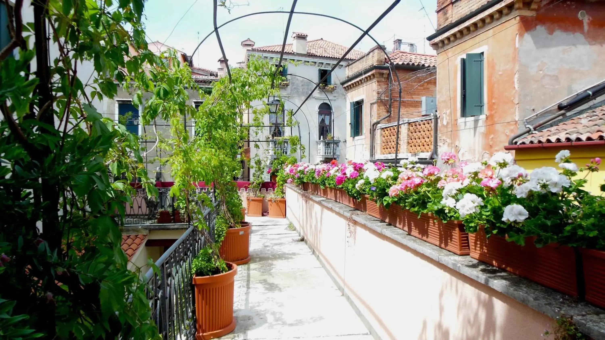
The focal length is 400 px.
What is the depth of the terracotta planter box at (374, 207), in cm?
463.3
